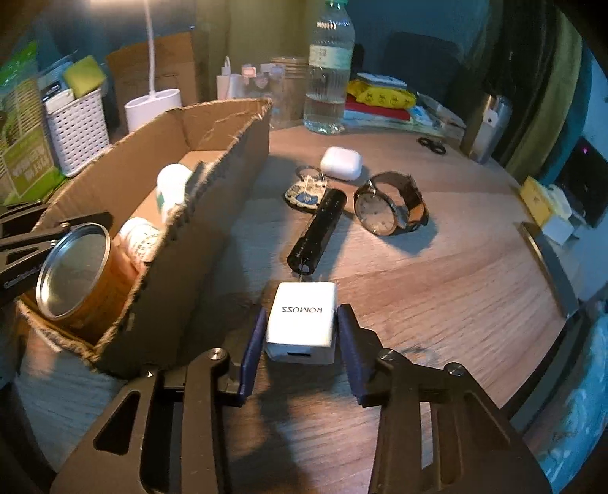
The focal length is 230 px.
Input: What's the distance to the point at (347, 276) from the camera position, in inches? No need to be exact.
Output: 7 in
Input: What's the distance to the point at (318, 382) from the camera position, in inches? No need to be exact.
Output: 5 in
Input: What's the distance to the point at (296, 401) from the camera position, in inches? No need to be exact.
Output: 4 in
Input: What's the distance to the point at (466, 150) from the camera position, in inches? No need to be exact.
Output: 14 in
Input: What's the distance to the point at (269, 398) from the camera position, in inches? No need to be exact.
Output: 4 in
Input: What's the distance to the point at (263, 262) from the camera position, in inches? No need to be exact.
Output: 7 in
